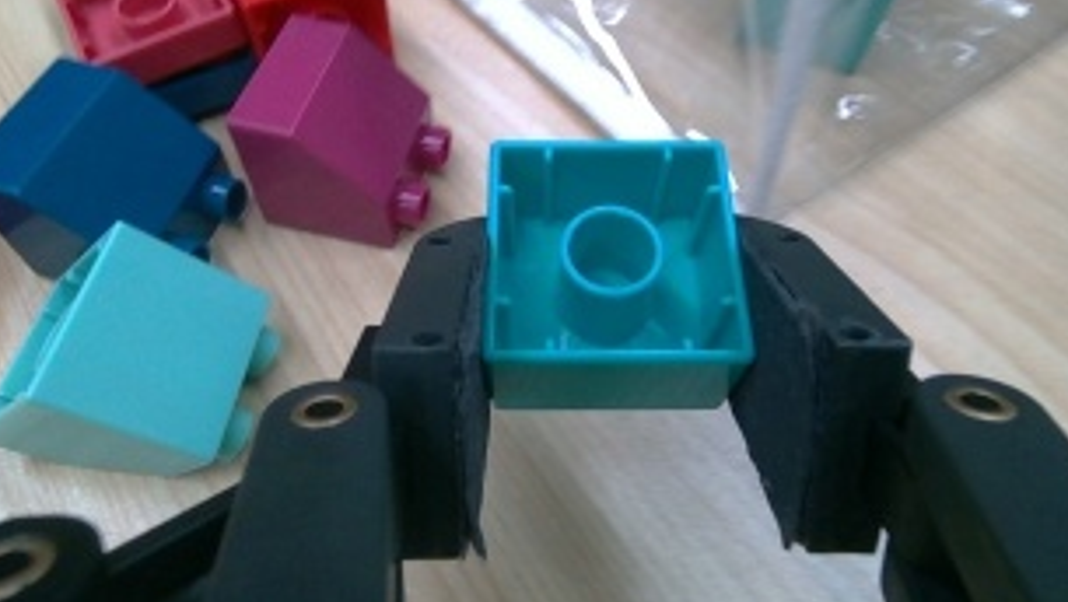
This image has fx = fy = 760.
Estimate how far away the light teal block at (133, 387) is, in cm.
12.3
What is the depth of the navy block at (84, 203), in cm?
14.2
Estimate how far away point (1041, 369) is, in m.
0.153
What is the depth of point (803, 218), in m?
0.172
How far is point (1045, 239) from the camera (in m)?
0.172
